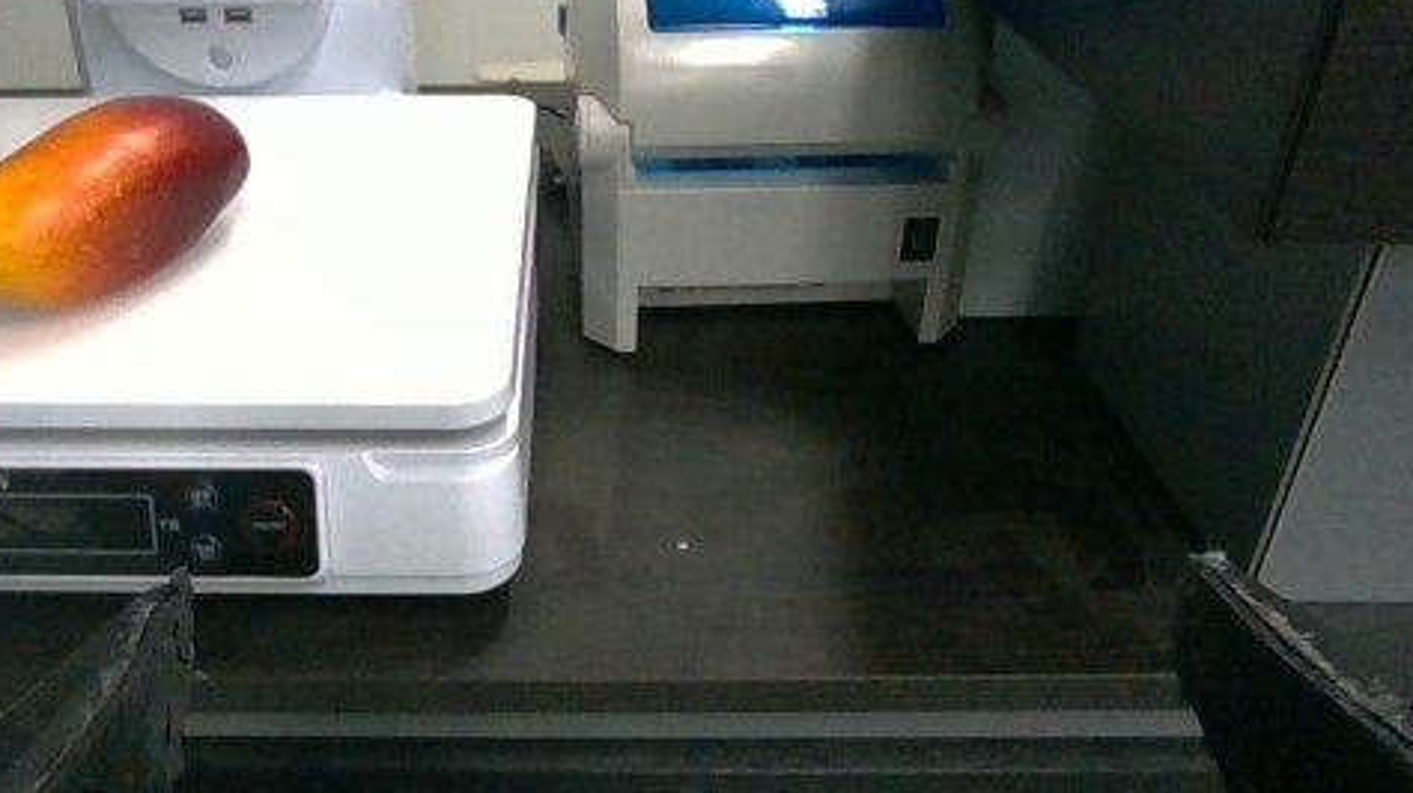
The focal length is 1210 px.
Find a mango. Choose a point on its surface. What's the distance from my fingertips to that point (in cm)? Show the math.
Where the fingertips would meet: pixel (665, 617), depth ≈ 10.1 cm
Mango: pixel (93, 201), depth ≈ 39.2 cm
Ahead = object depth - fingertip depth = 39.2 - 10.1 = 29.1 cm
Right of the fingertips ≈ -16.0 cm
Down from the fingertips ≈ -7.0 cm
Distance = √(ahead² + right² + down²) = √(29.1² + (-16.0)² + (-7.0)²) = 33.9 cm
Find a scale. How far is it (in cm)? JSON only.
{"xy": [362, 442], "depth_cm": 37.2}
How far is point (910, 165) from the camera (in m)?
0.518
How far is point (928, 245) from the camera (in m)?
0.533
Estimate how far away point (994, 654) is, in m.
0.393
